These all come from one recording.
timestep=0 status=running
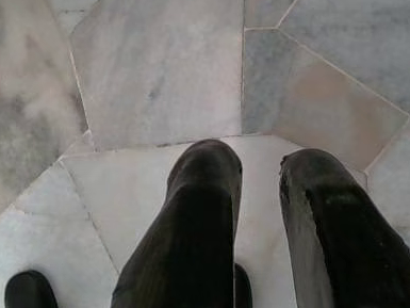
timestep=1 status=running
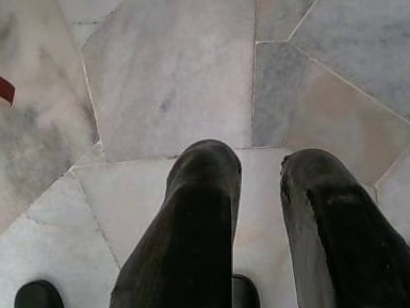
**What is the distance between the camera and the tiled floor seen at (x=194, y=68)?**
The depth is 68.4cm.

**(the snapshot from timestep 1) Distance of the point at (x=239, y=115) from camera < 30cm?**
no

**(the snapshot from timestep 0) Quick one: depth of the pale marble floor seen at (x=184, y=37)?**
It's about 68.2cm away.

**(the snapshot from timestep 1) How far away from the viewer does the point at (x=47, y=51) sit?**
About 71.7cm.

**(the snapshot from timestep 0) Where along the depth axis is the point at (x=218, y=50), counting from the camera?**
Maybe 67.4cm.

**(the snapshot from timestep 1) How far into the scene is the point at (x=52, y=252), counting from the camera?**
Approximately 67.4cm.

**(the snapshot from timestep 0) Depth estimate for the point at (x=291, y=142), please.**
Roughly 64.7cm.

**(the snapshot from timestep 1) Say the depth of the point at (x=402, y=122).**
Looks like 63.7cm.

